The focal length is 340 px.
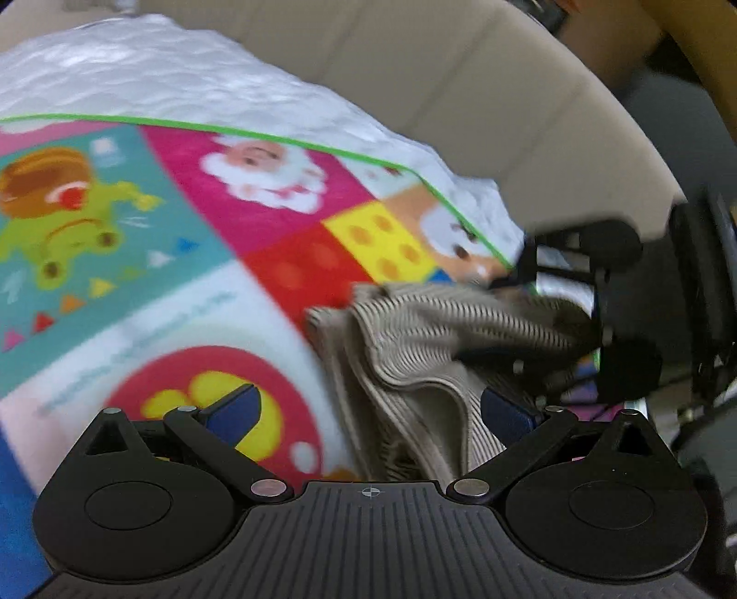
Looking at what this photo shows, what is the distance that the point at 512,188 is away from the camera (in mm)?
555

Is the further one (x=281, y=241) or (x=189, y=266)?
(x=281, y=241)

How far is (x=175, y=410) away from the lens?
88mm

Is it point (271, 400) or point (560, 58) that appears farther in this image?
point (560, 58)

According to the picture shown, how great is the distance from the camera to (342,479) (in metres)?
0.17

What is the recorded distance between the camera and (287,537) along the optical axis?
0.152ft

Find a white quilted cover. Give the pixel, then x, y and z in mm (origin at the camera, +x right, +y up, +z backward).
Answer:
(184,78), at (-243, 293, -325)

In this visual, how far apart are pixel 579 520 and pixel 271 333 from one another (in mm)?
191

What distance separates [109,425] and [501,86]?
619 mm

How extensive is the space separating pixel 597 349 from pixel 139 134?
39.8 cm

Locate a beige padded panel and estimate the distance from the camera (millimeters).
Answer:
(461, 92), 477 millimeters

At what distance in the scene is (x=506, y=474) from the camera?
0.06 meters

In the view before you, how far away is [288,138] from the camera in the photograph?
1.162ft

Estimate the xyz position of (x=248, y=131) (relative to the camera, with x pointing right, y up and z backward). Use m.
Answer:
(-0.128, 0.181, -0.313)

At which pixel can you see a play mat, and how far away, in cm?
[285, 276], 23.6 cm

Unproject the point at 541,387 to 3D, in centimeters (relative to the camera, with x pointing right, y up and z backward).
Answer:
(10.7, -5.3, -19.1)

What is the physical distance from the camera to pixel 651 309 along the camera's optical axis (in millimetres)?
152

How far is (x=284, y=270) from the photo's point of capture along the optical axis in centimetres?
23.9

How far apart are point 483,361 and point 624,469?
0.15 m

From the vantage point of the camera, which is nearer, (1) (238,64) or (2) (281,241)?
(2) (281,241)
